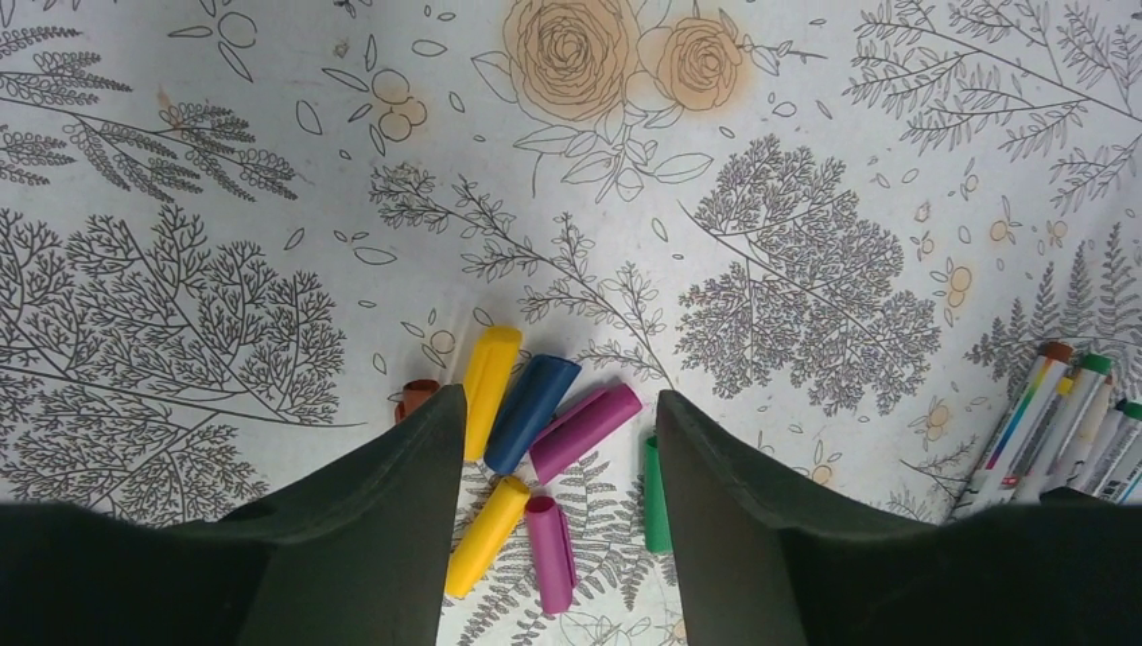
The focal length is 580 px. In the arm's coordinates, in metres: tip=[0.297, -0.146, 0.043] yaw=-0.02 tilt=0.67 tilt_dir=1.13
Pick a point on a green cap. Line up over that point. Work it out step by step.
Green cap: pixel (1096, 362)
Going straight down, the gripper lands at: (535, 365)
Gap right in the image ≈ 0.258 m
Gap up in the image ≈ -0.023 m
Image right, in the arm's axes = (cos(yaw), sin(yaw)) = (cos(-0.02), sin(-0.02)) = (1.000, -0.020)
Image up, in the arm's axes = (-sin(yaw), cos(yaw)) = (0.020, 1.000)
Move = gap right · image right + gap up · image up = 0.258 · (1.000, -0.020) + (-0.023) · (0.020, 1.000) = (0.258, -0.028) m
Goal = tip + move = (0.297, -0.146) + (0.258, -0.028) = (0.555, -0.174) m
Distance to move = √(0.258² + (-0.028)²) = 0.260 m
Lined up to begin with (within 0.02 m)? 0.260 ≥ 0.02, so no
